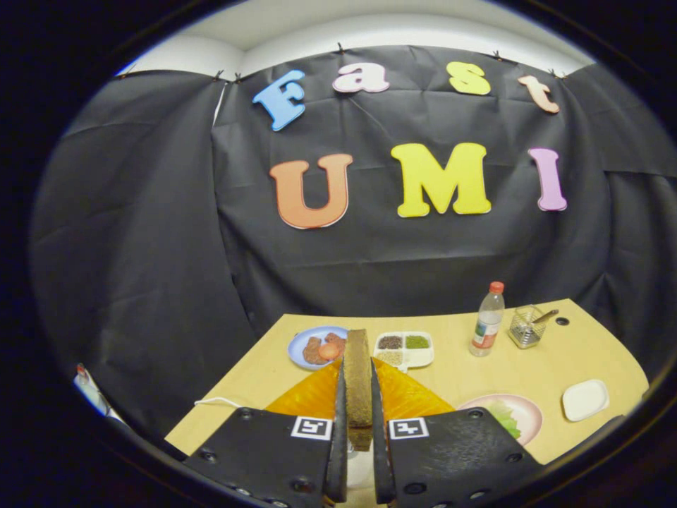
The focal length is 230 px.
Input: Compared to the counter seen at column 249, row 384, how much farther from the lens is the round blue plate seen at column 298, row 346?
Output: Roughly 0.154m.
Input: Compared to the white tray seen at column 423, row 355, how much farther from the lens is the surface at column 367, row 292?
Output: Roughly 0.348m.
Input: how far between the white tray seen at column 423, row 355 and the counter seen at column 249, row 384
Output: Roughly 0.472m.
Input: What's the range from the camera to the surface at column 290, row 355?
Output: Roughly 0.554m.
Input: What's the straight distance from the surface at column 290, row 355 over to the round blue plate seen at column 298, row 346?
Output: Roughly 0.063m.
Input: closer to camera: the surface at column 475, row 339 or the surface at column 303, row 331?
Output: The surface at column 475, row 339.
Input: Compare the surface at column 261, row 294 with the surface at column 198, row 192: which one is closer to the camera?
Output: The surface at column 198, row 192.
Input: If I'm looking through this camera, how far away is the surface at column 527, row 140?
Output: Roughly 0.560m.
